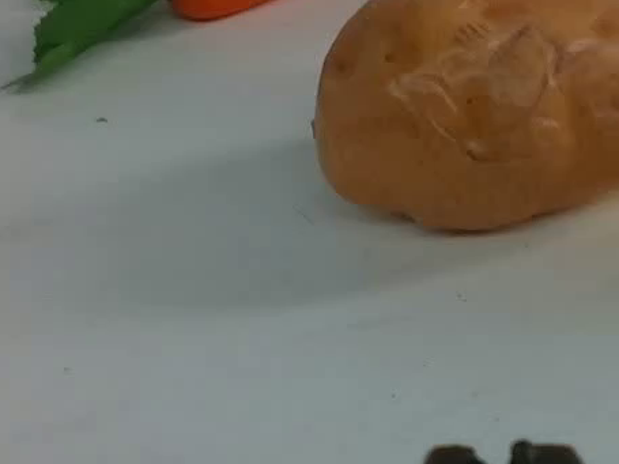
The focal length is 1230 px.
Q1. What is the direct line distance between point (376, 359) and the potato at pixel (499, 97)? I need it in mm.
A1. My estimate is 69mm.

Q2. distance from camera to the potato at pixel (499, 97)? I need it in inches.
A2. Maybe 11.0in.

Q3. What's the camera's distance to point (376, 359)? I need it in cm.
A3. I'd estimate 29.2cm.

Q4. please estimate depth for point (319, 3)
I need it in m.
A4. Around 0.412m.

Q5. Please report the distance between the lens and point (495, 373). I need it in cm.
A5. About 28.4cm from the camera.

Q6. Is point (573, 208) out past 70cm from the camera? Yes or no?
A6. no

